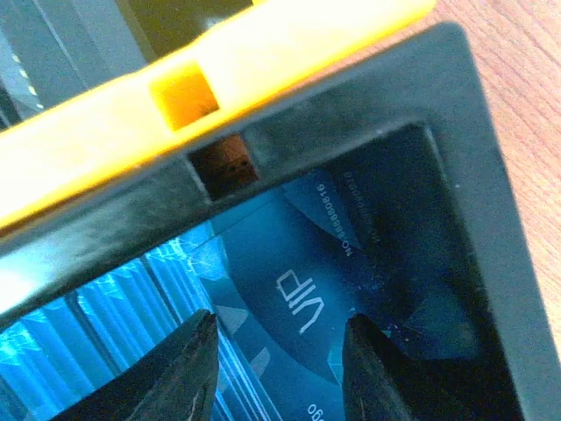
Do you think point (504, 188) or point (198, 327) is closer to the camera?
Point (504, 188)
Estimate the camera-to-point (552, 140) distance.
Approx. 131 millimetres
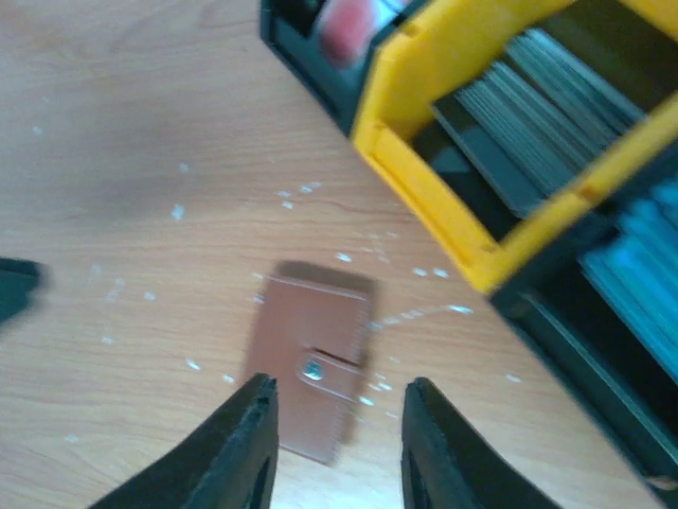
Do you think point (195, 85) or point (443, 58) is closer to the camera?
Point (443, 58)
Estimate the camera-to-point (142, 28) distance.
Approx. 397 millimetres
